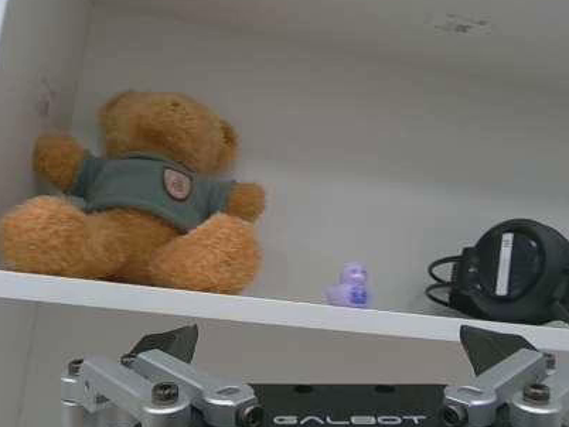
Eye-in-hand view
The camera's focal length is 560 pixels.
Quick one: depth of the bear located at (138, 195)? Answer in m. Return JSON.
Answer: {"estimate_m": 0.51}
Find the depth of the point at (145, 183). Answer in m. Return JSON.
Answer: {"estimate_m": 0.52}
Let me know the depth of the point at (559, 215). Answer in m. Return JSON.
Answer: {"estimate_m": 0.73}
I want to know how far the point at (517, 96) is from the camera. Answer in m. Return JSON.
Answer: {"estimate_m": 0.74}
For this image, determine the depth of the point at (394, 273). Answer in m. Return JSON.
Answer: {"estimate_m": 0.68}
Tell me if the point at (521, 79) is beyond 0.45 metres from the camera. Return JSON.
Answer: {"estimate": true}
depth from camera for the point at (183, 81)
Answer in m. Return JSON.
Answer: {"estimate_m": 0.67}
